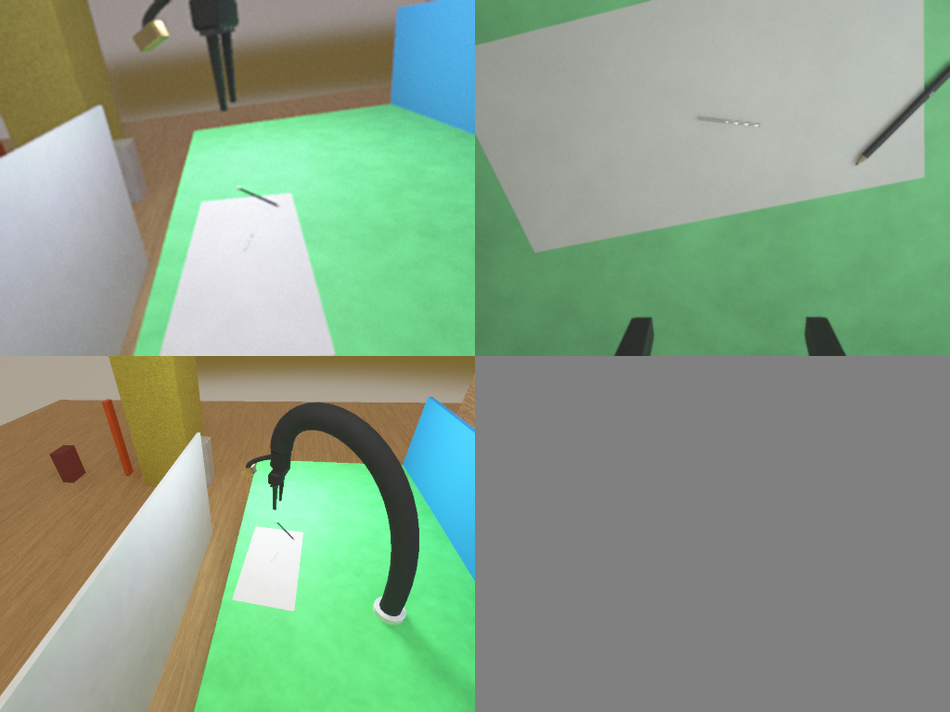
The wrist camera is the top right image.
Tell me how much farther the gripper must advance to line up with the drill bit near (727, 121). In m, please. Round it.
about 0.24 m
